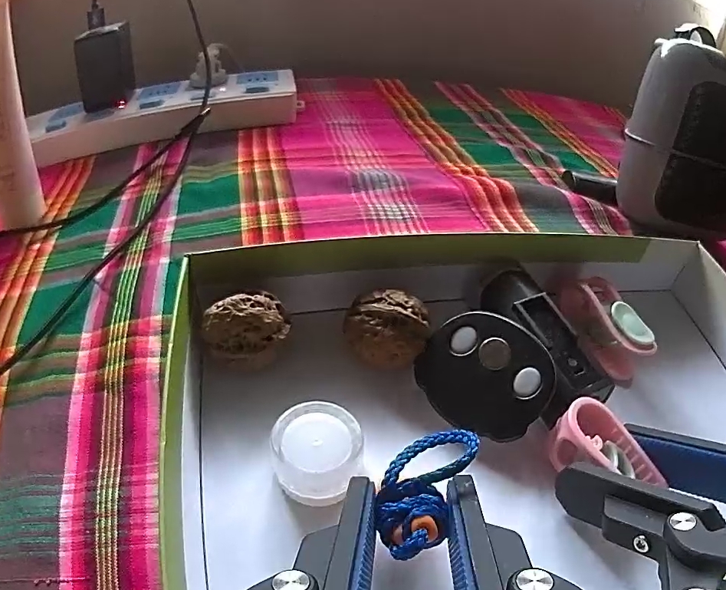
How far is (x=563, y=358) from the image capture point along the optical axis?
0.500ft

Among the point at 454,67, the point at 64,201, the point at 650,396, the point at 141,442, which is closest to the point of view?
the point at 141,442

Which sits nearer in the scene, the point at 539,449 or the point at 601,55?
the point at 539,449

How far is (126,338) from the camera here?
0.17m

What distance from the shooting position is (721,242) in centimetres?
28.3

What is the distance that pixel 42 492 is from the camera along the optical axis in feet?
0.41

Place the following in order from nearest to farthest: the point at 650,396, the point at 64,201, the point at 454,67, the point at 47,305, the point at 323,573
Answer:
the point at 323,573 → the point at 650,396 → the point at 47,305 → the point at 64,201 → the point at 454,67

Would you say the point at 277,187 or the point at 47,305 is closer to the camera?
the point at 47,305

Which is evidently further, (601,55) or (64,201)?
(601,55)

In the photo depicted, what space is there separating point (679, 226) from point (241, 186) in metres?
0.28

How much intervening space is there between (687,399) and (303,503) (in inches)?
6.48

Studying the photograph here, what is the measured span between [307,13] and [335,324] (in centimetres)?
42.3

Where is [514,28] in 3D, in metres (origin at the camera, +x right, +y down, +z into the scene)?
(0.172, -0.334, 0.492)

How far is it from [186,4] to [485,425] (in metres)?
0.51

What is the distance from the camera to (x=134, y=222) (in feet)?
0.79

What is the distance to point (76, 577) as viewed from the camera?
106mm

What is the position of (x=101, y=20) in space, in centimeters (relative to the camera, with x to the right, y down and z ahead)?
(-20.8, -22.4, 28.6)

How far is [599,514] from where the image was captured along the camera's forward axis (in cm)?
11.3

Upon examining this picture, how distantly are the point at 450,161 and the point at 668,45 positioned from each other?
0.17m

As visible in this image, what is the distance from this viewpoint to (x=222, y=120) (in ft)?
1.07

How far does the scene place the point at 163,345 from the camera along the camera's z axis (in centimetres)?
17.4

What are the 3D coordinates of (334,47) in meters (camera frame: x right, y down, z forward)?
(-0.037, -0.280, 0.480)

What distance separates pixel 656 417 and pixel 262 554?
0.16 m
